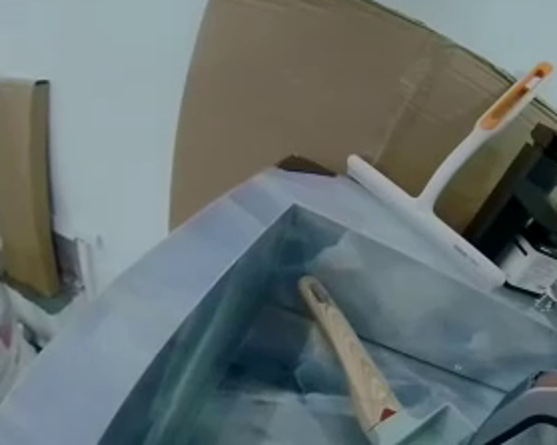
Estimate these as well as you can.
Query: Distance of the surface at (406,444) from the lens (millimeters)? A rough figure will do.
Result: 203 millimetres
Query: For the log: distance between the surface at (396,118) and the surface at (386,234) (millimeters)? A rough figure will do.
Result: 160 millimetres
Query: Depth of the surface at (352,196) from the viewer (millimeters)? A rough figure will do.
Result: 350 millimetres
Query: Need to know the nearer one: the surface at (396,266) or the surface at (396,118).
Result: the surface at (396,266)
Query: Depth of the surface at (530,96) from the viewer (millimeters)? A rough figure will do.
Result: 268 millimetres
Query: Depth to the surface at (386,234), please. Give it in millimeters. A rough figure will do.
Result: 295 millimetres
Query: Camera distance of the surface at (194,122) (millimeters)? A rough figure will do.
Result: 486 millimetres
